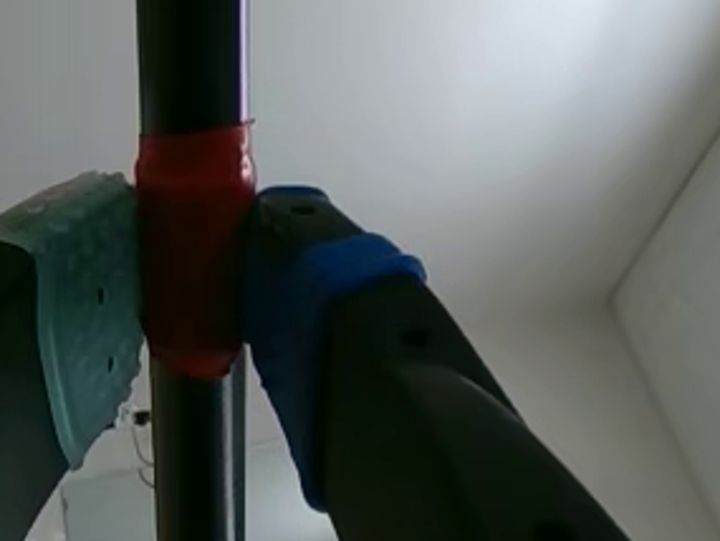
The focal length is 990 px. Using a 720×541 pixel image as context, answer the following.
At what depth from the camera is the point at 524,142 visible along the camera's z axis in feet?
7.101

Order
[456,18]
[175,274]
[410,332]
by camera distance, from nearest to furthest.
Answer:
[410,332], [175,274], [456,18]

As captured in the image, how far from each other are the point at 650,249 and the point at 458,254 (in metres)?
0.573

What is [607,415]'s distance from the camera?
2.788 metres

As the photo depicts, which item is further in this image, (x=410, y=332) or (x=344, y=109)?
(x=344, y=109)

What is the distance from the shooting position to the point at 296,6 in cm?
161.8

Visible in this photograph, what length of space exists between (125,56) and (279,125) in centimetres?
37.4

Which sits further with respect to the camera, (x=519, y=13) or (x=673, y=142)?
(x=673, y=142)

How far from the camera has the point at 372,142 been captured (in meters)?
2.008

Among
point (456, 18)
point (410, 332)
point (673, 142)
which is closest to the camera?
point (410, 332)

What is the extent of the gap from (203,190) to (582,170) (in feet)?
7.488

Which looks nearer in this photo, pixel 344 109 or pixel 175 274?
pixel 175 274

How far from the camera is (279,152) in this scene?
76.62 inches

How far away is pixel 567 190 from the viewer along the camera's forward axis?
93.93 inches

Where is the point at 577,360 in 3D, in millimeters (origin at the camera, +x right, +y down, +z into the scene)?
(607, 248, 2868)

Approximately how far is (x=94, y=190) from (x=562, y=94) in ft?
6.636

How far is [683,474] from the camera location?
273.4 cm

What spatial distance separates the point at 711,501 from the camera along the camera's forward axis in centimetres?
267.9

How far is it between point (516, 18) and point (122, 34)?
721mm

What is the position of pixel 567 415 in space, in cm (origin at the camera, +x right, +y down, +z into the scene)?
(55.9, 39.0, 277.7)

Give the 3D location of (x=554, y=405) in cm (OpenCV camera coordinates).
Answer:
(52.7, 36.4, 278.6)

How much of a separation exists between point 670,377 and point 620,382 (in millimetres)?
150

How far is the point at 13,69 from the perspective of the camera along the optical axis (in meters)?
1.544
